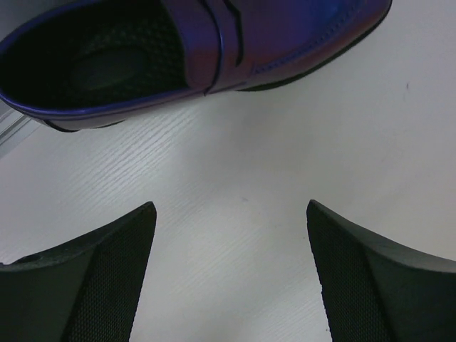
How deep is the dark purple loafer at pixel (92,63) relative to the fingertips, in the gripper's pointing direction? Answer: Roughly 12.6 centimeters ahead of the tips.
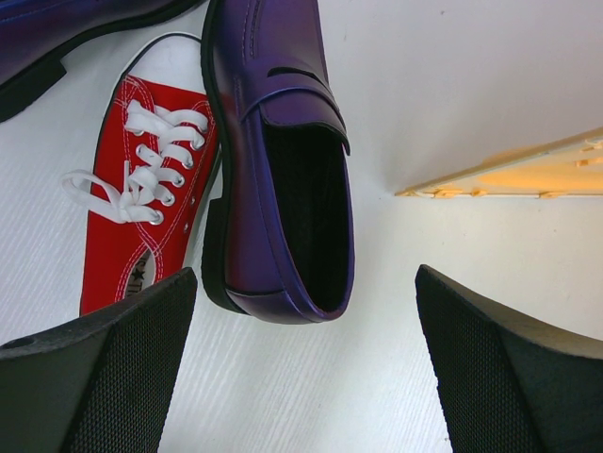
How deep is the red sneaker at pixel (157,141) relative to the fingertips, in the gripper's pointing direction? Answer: Roughly 13.2 centimeters ahead of the tips.
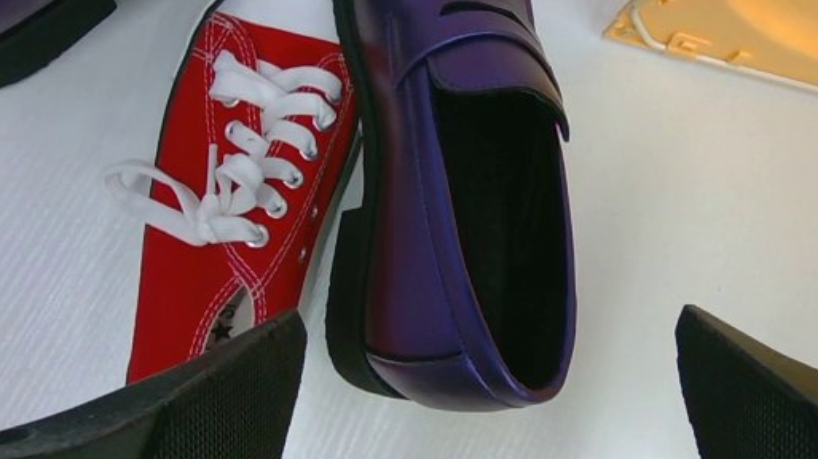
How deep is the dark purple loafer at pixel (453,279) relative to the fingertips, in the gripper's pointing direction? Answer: Roughly 5.2 centimeters ahead of the tips.
